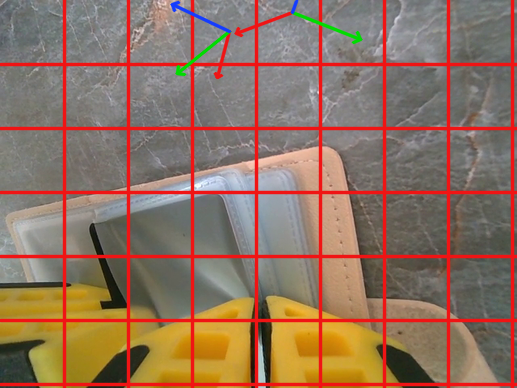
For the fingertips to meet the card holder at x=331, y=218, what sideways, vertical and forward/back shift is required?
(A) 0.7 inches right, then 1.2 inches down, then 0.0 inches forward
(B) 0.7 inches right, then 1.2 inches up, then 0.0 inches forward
B

